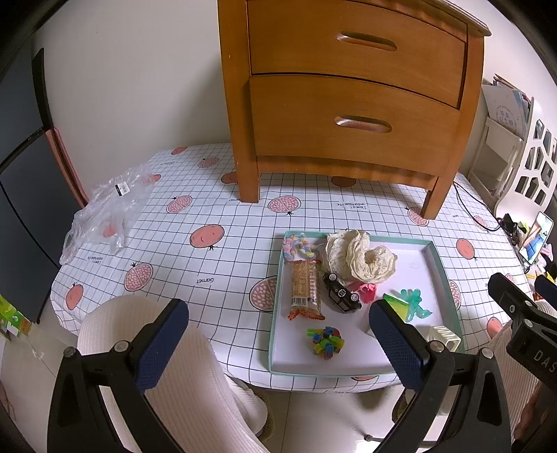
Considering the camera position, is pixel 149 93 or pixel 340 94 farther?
pixel 149 93

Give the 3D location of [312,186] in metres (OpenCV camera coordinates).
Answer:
(0.081, -0.120, 0.483)

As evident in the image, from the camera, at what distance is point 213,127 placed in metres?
0.664

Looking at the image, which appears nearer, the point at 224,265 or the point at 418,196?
the point at 224,265

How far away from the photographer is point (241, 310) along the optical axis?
29.0cm

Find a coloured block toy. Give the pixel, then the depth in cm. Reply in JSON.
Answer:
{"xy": [326, 342], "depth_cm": 25.2}

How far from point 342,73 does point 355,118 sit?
8.0 cm

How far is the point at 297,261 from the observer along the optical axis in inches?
13.07

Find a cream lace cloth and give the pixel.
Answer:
(359, 260)

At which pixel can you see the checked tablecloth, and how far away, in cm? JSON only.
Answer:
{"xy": [209, 272], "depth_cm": 33.5}

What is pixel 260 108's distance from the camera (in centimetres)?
29.8

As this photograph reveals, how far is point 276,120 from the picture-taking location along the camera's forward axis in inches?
12.17

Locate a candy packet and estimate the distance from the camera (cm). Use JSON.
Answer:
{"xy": [299, 246], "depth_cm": 35.5}

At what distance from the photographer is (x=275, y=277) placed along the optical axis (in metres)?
0.325

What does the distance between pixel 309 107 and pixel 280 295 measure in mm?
290

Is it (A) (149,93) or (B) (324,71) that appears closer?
(B) (324,71)

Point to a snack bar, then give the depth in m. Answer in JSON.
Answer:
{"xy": [305, 294], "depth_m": 0.291}

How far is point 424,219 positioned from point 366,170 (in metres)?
0.195

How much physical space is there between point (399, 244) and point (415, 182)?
0.417ft

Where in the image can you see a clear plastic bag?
[108, 209]

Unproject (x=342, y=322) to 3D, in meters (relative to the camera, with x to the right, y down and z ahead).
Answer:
(0.089, 0.116, 0.271)

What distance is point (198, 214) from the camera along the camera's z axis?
17.02 inches

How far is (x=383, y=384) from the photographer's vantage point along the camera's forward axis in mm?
212
